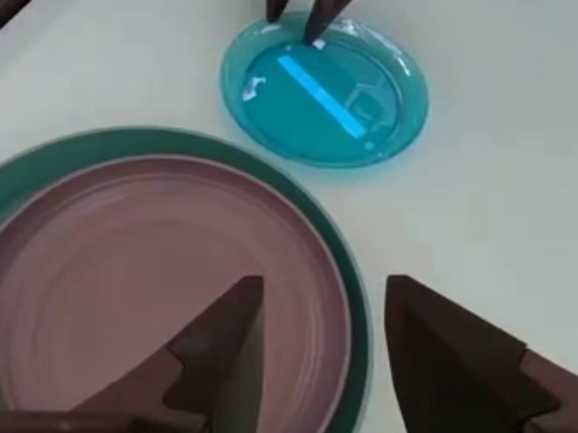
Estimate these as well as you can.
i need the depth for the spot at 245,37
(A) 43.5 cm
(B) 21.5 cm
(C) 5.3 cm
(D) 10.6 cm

(A)

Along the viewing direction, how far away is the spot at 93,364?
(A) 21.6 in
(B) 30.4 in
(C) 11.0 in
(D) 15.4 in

(C)

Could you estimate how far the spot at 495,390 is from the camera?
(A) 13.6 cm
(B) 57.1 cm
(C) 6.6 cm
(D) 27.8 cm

(C)

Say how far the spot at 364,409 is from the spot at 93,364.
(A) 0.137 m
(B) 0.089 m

(A)

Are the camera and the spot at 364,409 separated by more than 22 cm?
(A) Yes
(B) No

(A)

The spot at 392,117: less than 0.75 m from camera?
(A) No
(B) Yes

(B)

